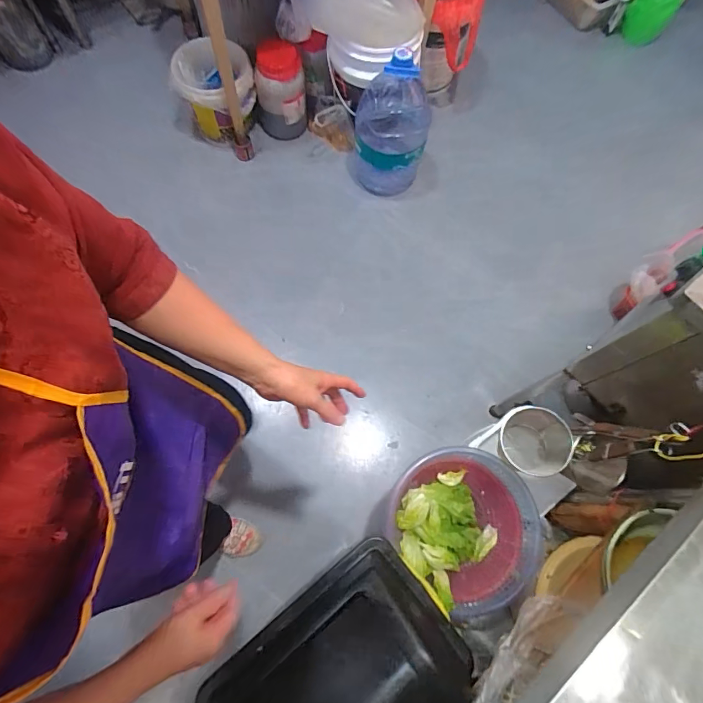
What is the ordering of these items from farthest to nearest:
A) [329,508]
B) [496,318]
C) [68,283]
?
[496,318] > [329,508] > [68,283]

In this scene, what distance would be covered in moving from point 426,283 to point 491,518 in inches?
31.68

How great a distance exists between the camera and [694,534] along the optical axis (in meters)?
0.462

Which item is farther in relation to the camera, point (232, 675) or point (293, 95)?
point (293, 95)

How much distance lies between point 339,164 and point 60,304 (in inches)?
60.05

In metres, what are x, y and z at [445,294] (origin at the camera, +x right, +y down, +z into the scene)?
(0.330, -0.201, 1.457)

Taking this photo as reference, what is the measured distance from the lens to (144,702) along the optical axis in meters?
1.004

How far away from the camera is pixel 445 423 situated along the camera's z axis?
1230 mm

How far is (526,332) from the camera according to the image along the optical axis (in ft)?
4.762

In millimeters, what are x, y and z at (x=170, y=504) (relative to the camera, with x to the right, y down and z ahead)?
(-262, 221, 600)

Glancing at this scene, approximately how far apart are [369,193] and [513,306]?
2.216 ft

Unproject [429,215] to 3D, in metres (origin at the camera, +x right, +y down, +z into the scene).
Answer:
(0.290, -0.507, 1.546)

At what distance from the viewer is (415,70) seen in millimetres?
1278

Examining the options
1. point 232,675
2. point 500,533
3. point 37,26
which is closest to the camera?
point 232,675

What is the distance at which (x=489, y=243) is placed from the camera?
1.549 m

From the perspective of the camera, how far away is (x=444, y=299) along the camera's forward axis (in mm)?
1449

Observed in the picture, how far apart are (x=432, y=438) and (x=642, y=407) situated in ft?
1.805

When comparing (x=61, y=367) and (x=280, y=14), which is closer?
(x=61, y=367)

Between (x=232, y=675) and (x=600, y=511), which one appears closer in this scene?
(x=232, y=675)

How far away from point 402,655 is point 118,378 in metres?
0.539

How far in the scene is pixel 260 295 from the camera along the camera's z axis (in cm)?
150.6

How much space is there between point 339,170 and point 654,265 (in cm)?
111.1

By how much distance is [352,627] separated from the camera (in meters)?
0.612
